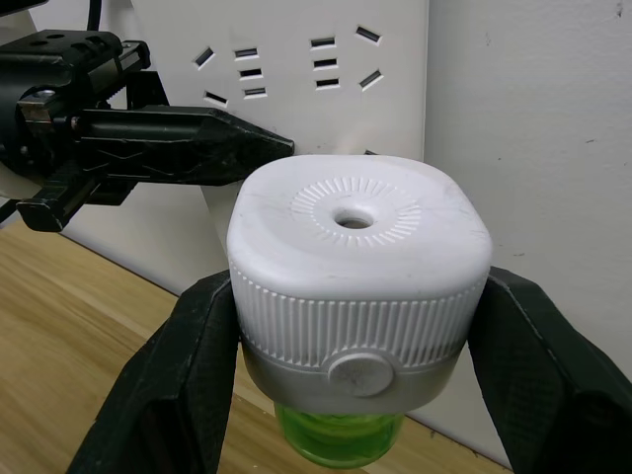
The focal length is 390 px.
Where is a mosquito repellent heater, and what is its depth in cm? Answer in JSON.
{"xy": [358, 268], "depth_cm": 7.0}
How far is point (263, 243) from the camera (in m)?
0.07
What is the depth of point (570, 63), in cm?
13.0
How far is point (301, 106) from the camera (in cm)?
14.1
